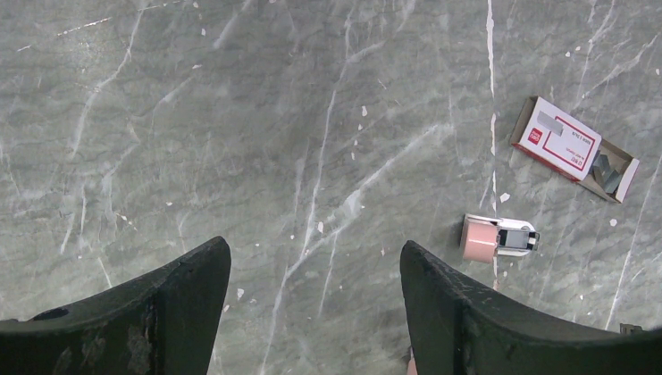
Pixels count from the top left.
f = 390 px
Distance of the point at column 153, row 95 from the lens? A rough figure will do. 23 centimetres
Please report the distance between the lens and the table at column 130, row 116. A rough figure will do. 22 centimetres
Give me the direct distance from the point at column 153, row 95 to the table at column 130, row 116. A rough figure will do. 2 centimetres
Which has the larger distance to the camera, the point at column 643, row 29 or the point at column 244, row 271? the point at column 643, row 29
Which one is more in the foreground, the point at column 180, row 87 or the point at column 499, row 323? the point at column 499, row 323
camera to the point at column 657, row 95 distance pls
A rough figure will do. 33 centimetres
